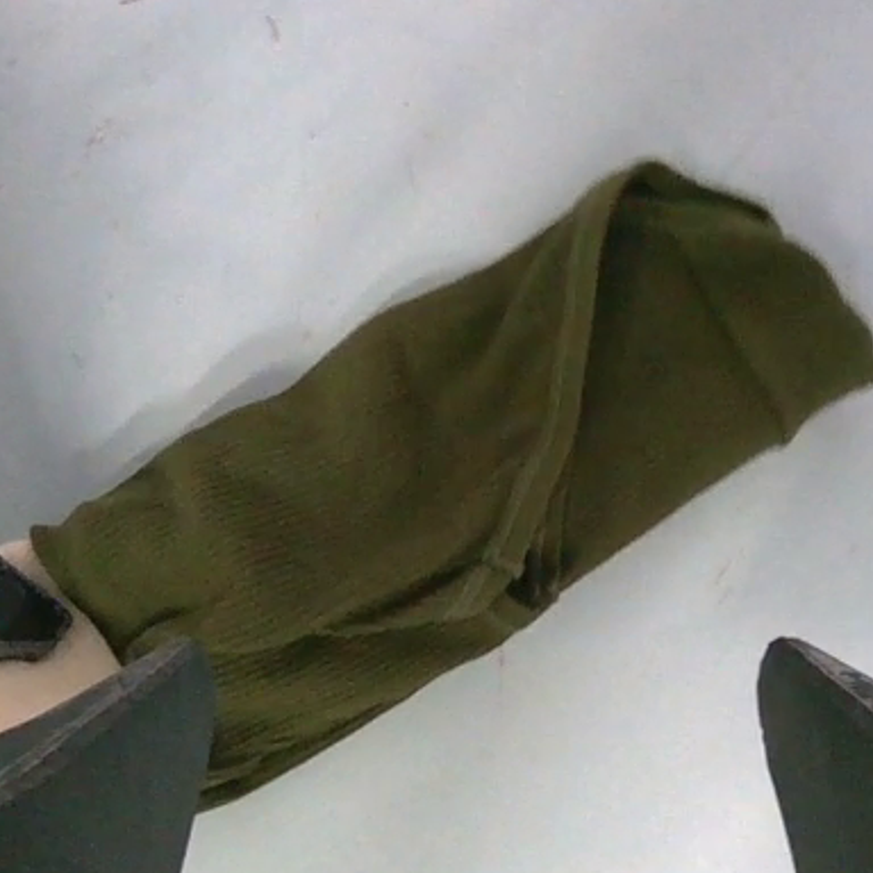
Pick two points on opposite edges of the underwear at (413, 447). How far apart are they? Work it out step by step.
Actual span ~ 8.2 cm
Opposite edges: (346, 339), (524, 625)
Apparent span = sqrt((524 - 346)**2 + (625 - 339)**2) = 337 px
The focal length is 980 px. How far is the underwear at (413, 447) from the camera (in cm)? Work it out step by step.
Depth = focal length * actual span / apparent span = 980 * 8.2 / 337 = 23.8 cm
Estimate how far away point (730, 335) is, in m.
0.247
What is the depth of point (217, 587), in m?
0.217
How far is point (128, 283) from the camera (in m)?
0.250
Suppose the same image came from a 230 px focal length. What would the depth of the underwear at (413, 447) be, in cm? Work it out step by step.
Depth = focal length * actual span / apparent span = 230 * 8.2 / 337 = 5.6 cm
